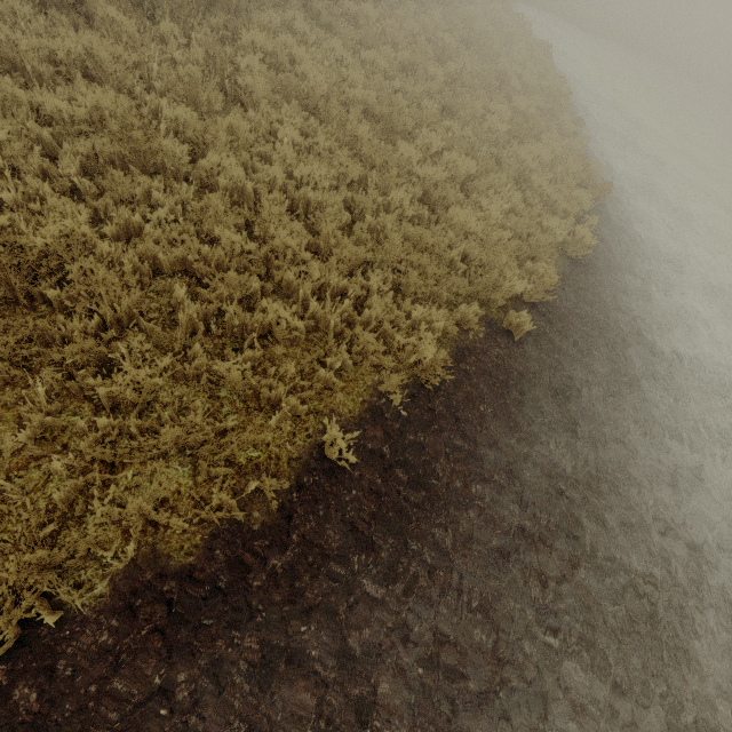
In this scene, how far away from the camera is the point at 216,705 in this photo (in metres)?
2.81

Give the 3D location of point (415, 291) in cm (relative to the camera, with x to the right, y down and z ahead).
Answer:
(78, -118, 577)

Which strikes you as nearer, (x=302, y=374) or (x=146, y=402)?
(x=146, y=402)

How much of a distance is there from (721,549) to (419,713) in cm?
569

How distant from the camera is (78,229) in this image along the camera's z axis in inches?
146

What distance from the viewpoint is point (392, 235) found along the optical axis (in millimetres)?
5543

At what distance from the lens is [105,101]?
4797mm

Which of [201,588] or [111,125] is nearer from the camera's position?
[201,588]

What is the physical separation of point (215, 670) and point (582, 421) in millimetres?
5895

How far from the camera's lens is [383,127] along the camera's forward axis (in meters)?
7.74

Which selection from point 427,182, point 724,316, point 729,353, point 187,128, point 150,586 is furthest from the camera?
point 724,316

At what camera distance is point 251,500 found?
359 cm

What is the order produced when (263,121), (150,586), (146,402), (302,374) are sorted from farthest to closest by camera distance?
(263,121)
(302,374)
(146,402)
(150,586)

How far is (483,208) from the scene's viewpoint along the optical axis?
7.53 m

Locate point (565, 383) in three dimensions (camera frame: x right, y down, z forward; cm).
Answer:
(346, 31, 635)

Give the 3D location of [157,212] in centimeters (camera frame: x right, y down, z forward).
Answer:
(-256, -188, 448)

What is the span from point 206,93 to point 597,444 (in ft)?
28.2

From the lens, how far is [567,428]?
19.1 feet

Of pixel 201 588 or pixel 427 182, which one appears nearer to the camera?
pixel 201 588

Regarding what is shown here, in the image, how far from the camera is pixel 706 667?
459cm

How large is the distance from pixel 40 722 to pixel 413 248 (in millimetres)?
6513

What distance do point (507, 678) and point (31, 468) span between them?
15.9 ft

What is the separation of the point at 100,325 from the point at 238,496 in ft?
7.32
